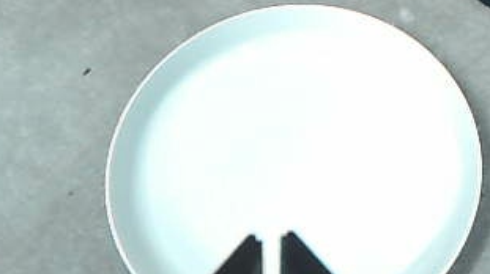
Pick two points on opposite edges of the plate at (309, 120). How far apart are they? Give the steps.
Actual size ≈ 18.4 cm
Edge pixels: (109, 215), (476, 131)
Apparent size = sqrt((476 - 109)^2 + (215 - 131)^2) = 376 px
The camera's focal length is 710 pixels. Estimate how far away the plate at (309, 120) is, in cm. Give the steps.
Depth = focal length * actual size / apparent size = 710 * 18.4 / 376 = 34.7 cm
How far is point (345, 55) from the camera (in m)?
0.39
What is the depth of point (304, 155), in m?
0.37
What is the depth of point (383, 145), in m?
0.36
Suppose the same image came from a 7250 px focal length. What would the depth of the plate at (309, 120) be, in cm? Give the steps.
Depth = focal length * actual size / apparent size = 7250 * 18.4 / 376 = 354.8 cm
